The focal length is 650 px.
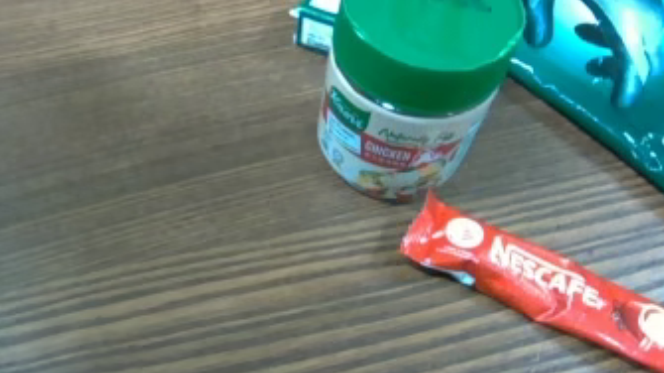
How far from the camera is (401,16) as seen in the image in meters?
0.23

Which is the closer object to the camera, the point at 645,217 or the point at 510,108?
the point at 645,217

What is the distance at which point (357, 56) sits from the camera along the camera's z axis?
0.23 m

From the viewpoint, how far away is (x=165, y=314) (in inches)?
9.85

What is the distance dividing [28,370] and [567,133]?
0.856 feet

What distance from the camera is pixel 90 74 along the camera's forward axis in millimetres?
312

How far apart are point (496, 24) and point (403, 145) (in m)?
0.05

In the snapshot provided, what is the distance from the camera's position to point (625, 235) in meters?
0.29

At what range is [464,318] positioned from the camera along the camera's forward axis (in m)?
0.26

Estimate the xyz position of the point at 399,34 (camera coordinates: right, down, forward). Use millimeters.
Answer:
(23, -52, 229)

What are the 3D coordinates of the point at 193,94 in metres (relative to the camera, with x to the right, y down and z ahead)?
(-0.068, -0.044, 0.311)

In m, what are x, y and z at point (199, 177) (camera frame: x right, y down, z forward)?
(-0.060, -0.004, 0.286)

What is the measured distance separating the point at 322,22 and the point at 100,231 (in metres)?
0.14

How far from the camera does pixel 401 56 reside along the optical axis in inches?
8.82

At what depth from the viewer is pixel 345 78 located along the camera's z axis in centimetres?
24.5

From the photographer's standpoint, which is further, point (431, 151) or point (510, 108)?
point (510, 108)

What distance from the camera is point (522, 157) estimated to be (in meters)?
0.31

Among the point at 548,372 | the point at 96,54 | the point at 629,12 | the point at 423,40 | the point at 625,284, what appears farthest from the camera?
the point at 629,12

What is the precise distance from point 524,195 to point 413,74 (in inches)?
4.05

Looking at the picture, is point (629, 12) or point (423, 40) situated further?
point (629, 12)

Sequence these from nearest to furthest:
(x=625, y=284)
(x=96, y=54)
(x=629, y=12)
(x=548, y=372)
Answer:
(x=548, y=372), (x=625, y=284), (x=96, y=54), (x=629, y=12)

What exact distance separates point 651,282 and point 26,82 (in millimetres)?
299

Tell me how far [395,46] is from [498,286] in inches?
4.14
